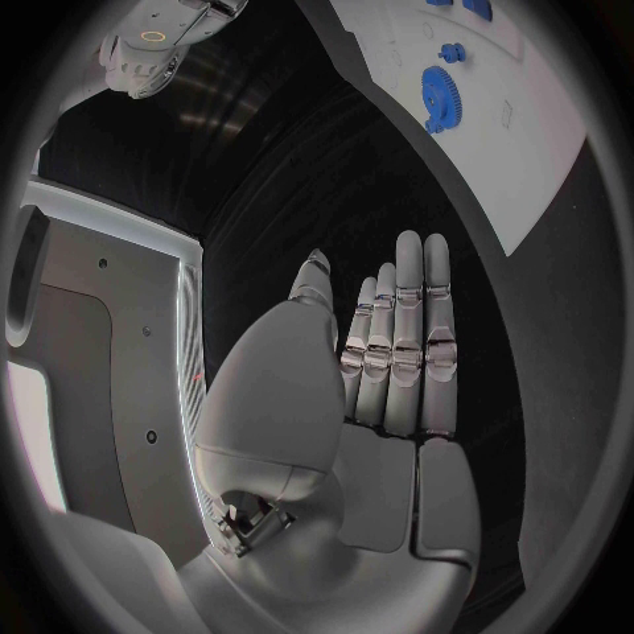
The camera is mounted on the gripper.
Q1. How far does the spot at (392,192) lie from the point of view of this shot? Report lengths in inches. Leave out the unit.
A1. 20.7

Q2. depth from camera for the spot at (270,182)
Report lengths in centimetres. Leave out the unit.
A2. 92.4

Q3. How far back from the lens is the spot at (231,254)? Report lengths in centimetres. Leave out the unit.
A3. 108.4

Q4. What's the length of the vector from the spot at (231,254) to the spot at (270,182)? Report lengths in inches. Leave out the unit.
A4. 17.4

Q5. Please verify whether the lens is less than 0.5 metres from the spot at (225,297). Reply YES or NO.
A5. NO

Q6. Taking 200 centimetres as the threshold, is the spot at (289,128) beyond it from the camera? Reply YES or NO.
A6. NO

